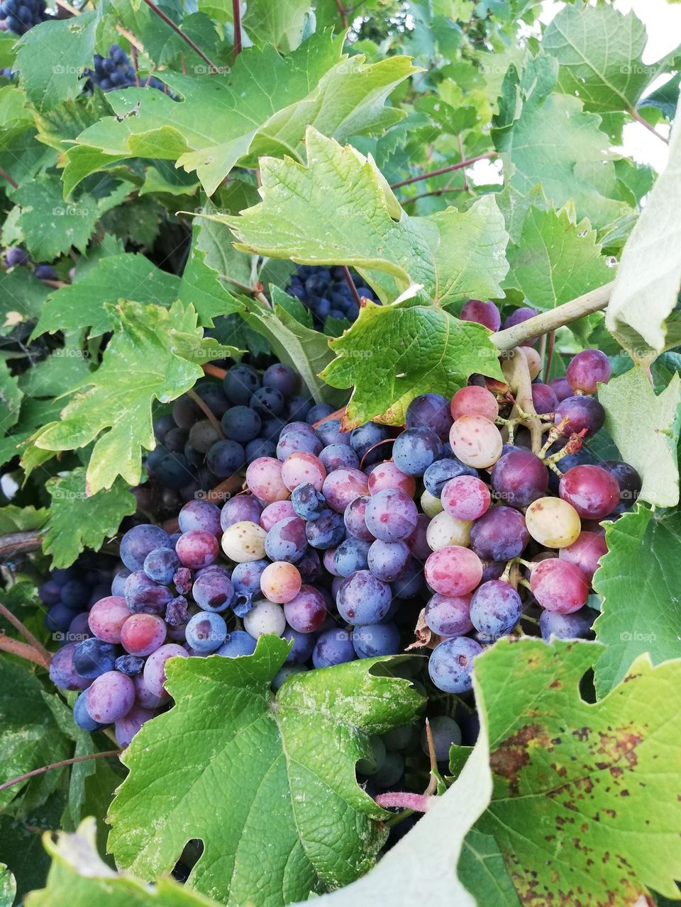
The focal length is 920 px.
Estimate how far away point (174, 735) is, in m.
0.270
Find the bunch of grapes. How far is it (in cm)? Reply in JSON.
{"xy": [328, 293], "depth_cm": 43.9}
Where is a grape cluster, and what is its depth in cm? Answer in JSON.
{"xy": [354, 543], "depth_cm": 28.8}
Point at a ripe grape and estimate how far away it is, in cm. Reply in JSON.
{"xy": [453, 664], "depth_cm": 26.2}
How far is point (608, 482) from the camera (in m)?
0.263
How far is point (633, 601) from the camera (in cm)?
25.7
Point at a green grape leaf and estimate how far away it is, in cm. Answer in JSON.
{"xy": [243, 110], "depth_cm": 37.5}
